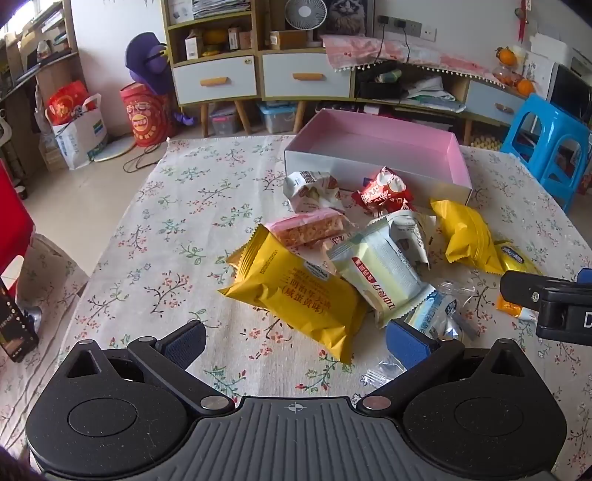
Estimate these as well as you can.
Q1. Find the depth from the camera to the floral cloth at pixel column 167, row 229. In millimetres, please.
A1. 323

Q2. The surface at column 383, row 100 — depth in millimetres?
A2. 1012

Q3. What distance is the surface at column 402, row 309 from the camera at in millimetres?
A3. 228

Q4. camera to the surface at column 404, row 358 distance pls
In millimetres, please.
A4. 110

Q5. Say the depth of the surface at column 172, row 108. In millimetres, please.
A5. 1177

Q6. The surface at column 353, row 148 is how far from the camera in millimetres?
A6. 438

